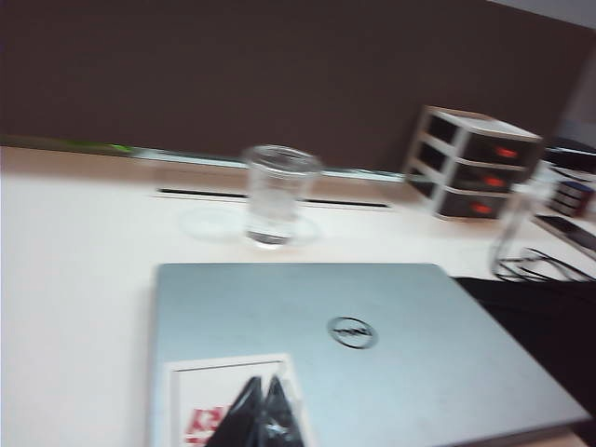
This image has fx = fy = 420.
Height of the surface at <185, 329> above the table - 22 millimetres.
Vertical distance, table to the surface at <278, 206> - 60 millimetres.
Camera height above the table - 247 millimetres.
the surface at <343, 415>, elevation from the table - 20 millimetres.
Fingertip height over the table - 172 millimetres.
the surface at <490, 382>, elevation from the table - 19 millimetres.
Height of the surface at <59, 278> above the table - 0 millimetres.
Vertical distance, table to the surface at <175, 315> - 22 millimetres.
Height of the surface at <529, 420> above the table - 19 millimetres.
